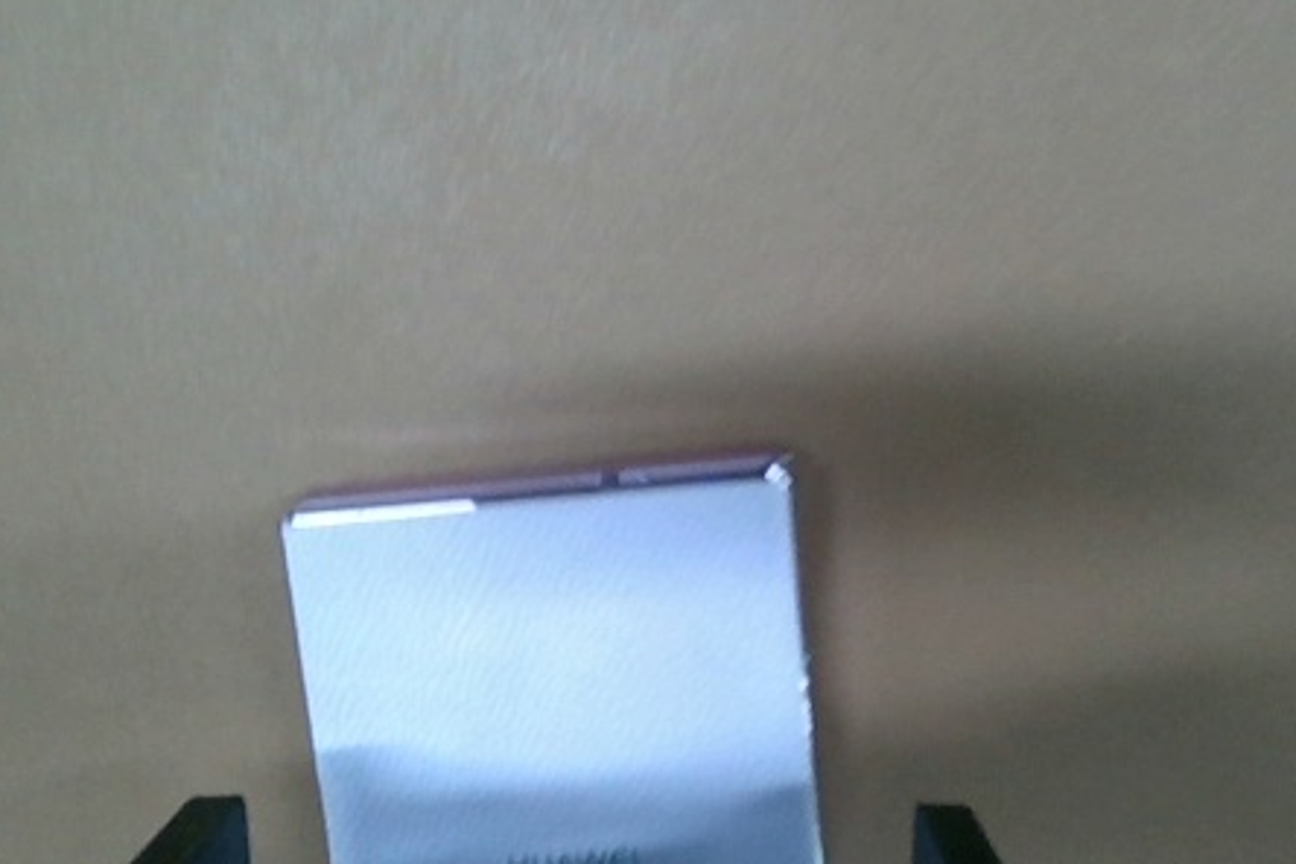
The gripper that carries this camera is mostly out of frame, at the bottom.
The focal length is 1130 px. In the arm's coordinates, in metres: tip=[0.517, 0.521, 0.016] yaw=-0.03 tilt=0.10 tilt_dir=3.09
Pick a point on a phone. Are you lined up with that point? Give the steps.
Phone: at (558, 739)
Where the gripper would land: (595, 824)
Offset right in the picture ≈ -0.005 m
Offset up in the picture ≈ 0.013 m
Picture right, in the arm's axes = (cos(yaw), sin(yaw)) = (cos(-0.03), sin(-0.03)) = (1.000, -0.030)
Picture up, in the arm's axes = (-sin(yaw), cos(yaw)) = (0.030, 1.000)
Move = offset right × picture right + offset up × picture up = -0.005 × (1.000, -0.030) + 0.013 × (0.030, 1.000) = (-0.005, 0.013) m
New position = tip + move = (0.517, 0.521) + (-0.005, 0.013) = (0.512, 0.534) m
Distance to move = √((-0.005)² + 0.013²) = 0.014 m
Lined up (within 0.02 m)? 0.014 < 0.02, so yes
